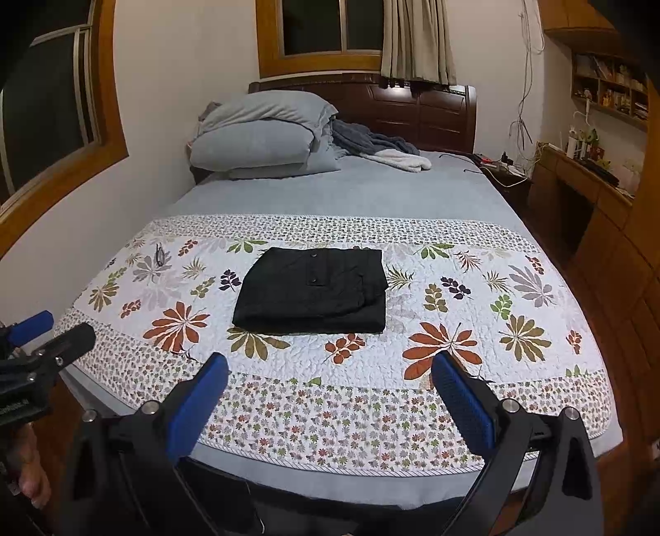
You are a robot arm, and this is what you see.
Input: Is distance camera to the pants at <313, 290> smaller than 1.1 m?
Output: Yes.
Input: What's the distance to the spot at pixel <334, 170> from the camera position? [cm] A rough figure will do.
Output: 125 cm.
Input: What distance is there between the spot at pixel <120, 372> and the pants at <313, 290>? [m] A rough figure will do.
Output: 0.49 m.
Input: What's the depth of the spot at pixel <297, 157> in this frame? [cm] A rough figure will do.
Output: 117 cm.
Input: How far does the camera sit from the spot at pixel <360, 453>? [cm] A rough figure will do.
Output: 31 cm.
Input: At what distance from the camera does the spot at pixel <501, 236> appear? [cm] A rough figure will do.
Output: 72 cm.
